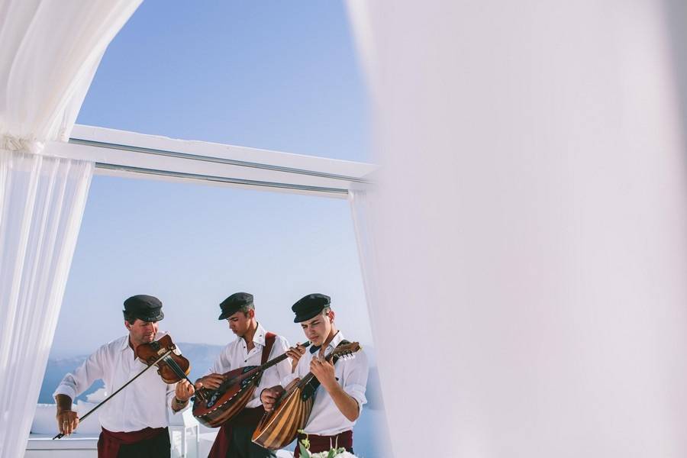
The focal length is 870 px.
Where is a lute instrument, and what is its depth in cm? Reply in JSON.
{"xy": [231, 394], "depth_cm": 452.3}
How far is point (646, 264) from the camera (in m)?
1.94
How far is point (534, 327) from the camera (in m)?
1.81
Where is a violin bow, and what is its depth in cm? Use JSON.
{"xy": [117, 391], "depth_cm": 433.3}
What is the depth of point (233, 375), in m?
4.60
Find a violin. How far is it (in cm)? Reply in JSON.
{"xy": [165, 359], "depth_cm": 443.1}
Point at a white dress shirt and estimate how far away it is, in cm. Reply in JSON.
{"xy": [132, 398], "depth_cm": 436.5}
